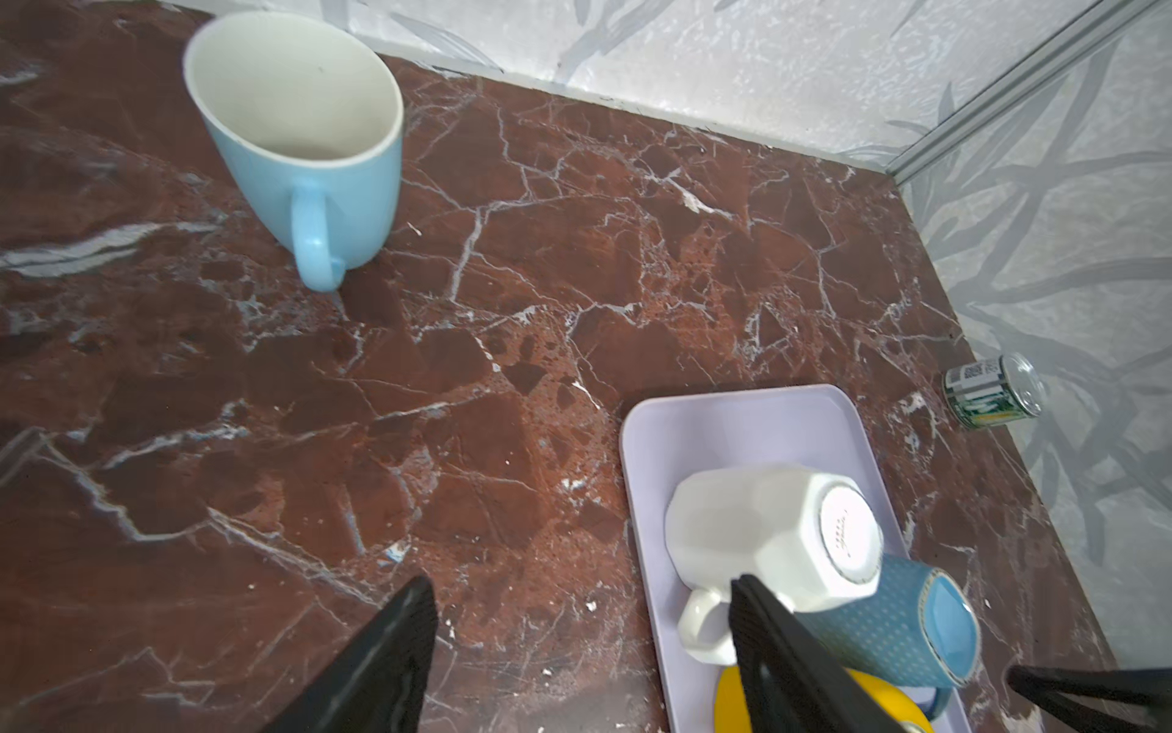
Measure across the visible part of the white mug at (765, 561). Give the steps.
Physical span ≈ 12.0 cm
Edges: (678, 573), (882, 545)
Span in the image = √((882 - 678)² + (573 - 545)²) = 206 px
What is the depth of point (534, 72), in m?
0.421
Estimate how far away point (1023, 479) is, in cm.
51.4
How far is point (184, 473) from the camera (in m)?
0.207
